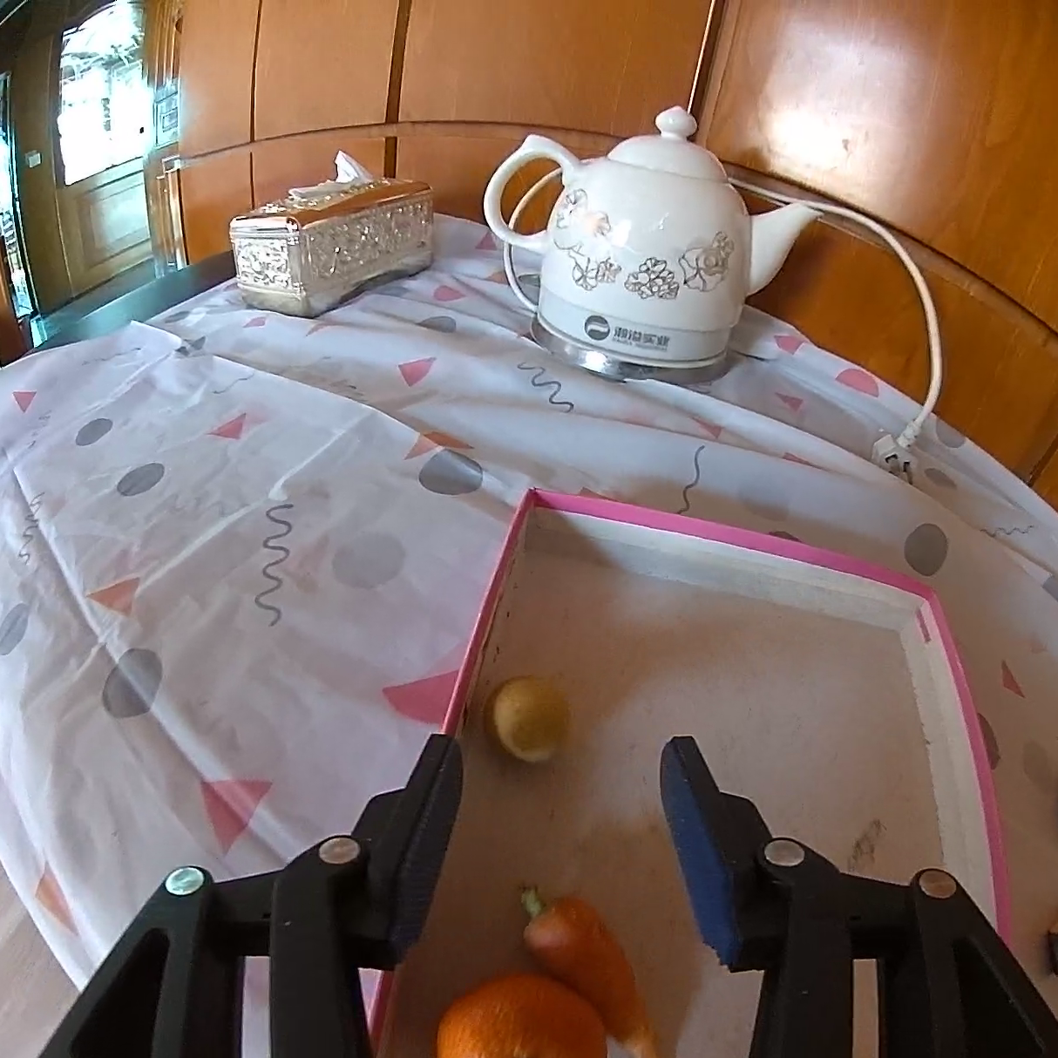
**Someone says the yellow round fruit at (526, 714) is nearer to the camera than the kettle at (652, 249). Are they right?**
Yes.

**Cropping slivers off the image's upper edge, which object is lost sooner, the kettle at (652, 249) or the yellow round fruit at (526, 714)?**
The kettle.

